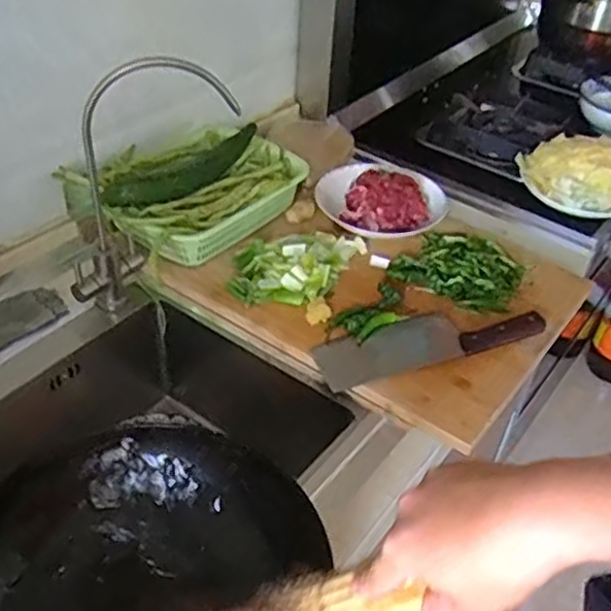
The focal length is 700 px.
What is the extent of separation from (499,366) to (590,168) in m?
0.424

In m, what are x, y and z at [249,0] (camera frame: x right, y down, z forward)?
(-0.085, -0.469, 1.116)

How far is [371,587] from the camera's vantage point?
415 mm

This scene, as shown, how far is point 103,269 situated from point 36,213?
14.8 centimetres

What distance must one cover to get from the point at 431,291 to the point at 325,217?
0.197 meters

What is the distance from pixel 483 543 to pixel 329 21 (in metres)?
1.018

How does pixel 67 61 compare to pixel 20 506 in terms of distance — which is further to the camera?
pixel 67 61

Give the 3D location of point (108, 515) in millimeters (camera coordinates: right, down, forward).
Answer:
(-186, 199, 655)

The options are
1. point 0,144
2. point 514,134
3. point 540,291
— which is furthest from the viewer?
point 514,134

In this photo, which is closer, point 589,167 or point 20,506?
point 20,506

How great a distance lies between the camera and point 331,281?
37.14 inches

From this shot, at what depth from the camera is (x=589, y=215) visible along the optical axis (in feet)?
3.602

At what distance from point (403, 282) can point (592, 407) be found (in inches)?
45.64

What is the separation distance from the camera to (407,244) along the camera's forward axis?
1.012 meters

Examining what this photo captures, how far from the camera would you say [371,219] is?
102.0 centimetres

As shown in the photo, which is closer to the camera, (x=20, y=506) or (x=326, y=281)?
(x=20, y=506)

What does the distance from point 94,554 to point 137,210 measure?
0.456 meters

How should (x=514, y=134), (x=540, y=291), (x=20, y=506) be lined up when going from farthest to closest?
(x=514, y=134)
(x=540, y=291)
(x=20, y=506)

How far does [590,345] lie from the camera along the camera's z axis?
1.854 metres

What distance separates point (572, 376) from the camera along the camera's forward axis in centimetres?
187.0

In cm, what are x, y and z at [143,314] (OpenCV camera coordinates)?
(-21.8, 1.3, 95.2)

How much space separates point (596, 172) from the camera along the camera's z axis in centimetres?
107.5

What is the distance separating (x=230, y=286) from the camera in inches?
36.26
